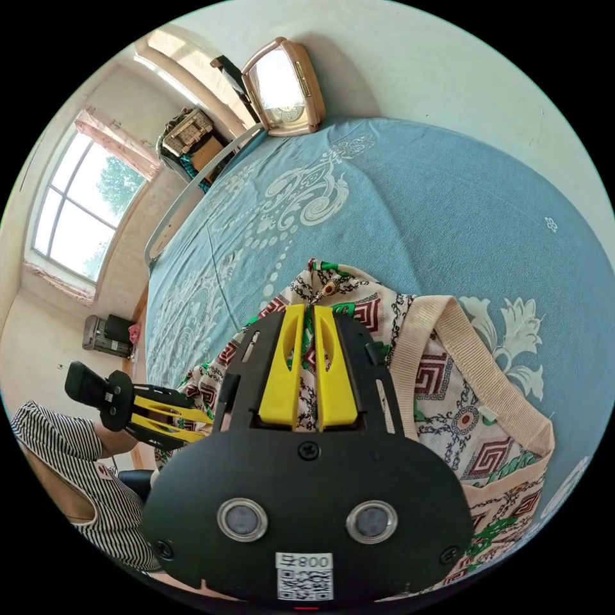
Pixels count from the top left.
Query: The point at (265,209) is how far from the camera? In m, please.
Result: It's 0.365 meters away.
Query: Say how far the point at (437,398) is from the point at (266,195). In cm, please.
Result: The distance is about 51.2 centimeters.
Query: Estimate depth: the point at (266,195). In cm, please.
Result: Somewhere near 39.0 centimeters.
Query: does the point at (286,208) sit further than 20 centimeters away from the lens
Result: yes
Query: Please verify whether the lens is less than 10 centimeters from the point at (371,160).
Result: no
